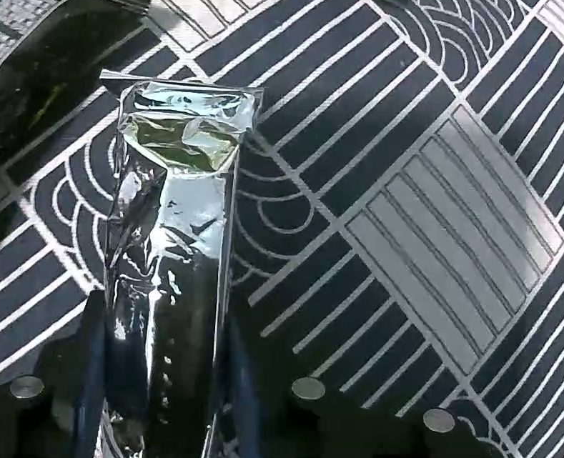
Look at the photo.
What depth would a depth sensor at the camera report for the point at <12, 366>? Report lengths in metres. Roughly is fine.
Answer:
0.12m
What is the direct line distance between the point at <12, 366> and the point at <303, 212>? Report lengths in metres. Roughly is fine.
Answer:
0.11m
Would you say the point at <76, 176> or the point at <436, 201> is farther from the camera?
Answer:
The point at <436, 201>
